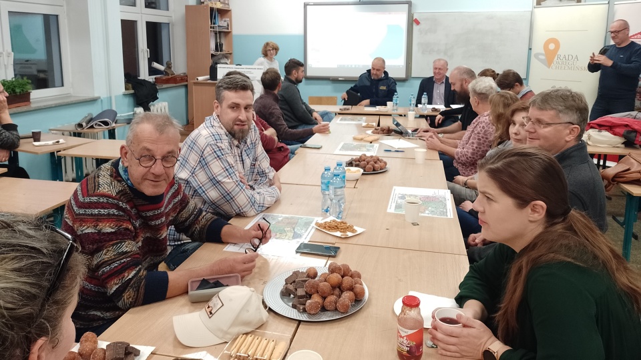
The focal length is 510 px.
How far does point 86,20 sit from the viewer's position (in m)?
6.22

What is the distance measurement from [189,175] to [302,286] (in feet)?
4.05

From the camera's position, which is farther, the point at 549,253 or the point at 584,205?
the point at 584,205

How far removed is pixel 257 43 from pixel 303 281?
805 cm

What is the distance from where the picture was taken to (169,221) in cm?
221

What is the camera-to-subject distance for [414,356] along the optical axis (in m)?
1.38

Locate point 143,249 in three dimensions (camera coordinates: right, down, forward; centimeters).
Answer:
(-71, 28, 205)

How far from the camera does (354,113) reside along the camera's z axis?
664 centimetres

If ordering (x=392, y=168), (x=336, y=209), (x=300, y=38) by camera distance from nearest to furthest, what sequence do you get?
1. (x=336, y=209)
2. (x=392, y=168)
3. (x=300, y=38)

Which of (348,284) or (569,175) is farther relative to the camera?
(569,175)

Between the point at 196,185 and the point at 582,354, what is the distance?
6.51ft

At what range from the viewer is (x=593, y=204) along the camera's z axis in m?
2.22

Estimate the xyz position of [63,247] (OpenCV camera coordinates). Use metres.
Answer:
(-0.41, 0.11, 0.82)

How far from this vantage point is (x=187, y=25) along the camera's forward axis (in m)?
8.49

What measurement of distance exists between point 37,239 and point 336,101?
720cm

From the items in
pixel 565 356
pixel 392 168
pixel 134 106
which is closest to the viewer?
pixel 565 356

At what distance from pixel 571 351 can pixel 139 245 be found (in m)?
1.49

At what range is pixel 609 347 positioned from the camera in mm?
1327

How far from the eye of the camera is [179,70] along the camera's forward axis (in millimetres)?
8898

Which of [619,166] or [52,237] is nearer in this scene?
[52,237]

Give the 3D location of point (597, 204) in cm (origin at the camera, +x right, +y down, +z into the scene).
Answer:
(122, 11, 224)

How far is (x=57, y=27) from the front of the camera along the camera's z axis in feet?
20.4

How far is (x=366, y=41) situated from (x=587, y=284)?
7999mm
